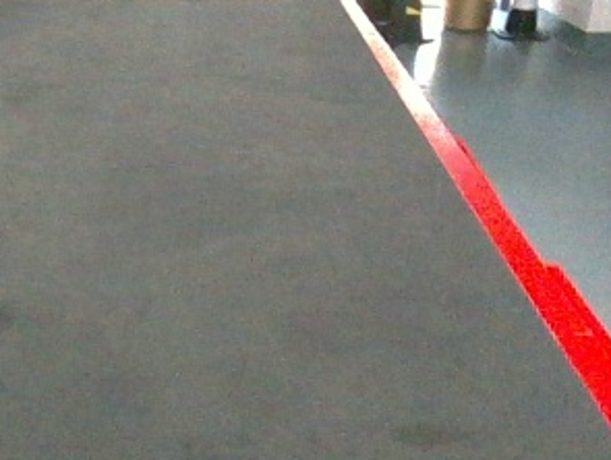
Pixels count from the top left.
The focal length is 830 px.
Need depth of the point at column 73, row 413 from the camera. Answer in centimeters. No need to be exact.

43 centimeters

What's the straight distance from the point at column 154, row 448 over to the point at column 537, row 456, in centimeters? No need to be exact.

20 centimeters

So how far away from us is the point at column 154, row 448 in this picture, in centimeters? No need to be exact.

42 centimeters

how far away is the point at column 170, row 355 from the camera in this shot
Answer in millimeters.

493 millimeters

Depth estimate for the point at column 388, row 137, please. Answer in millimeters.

877 millimeters

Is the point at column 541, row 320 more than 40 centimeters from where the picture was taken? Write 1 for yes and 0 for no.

1

